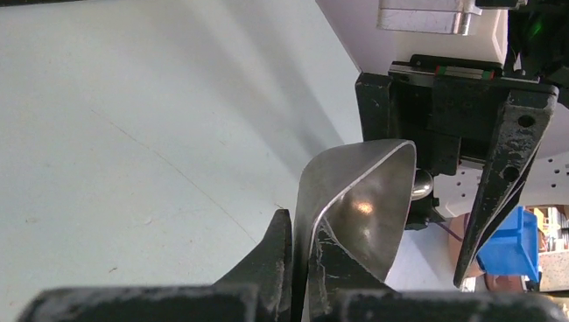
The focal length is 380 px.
Judging by depth only, is point (474, 213) nearer to the viewer than point (99, 10)?
yes
Which is the far one, point (320, 139) or point (59, 105)?
point (320, 139)
How far does the camera sit from point (194, 317)?
0.03 m
Determine the distance from point (59, 105) to point (101, 5).
0.12 m
I need to know: is point (101, 5) nearer the camera than point (31, 249) is?
no
